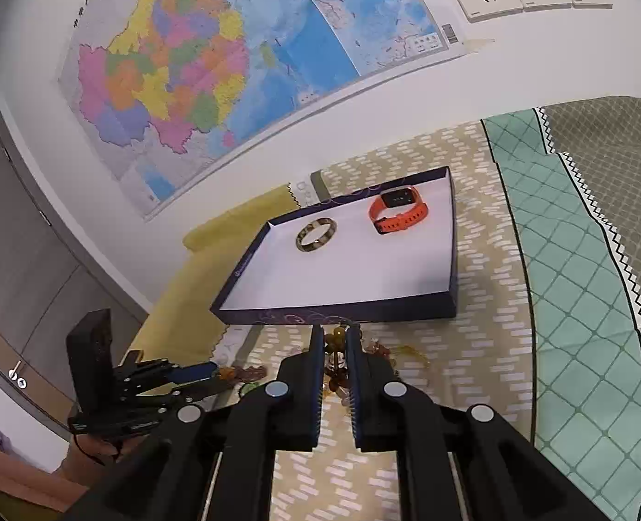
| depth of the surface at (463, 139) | 13.1 inches |
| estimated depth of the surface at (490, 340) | 6.5 inches |
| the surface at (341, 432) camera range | 7.0 inches |
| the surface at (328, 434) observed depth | 7.2 inches |
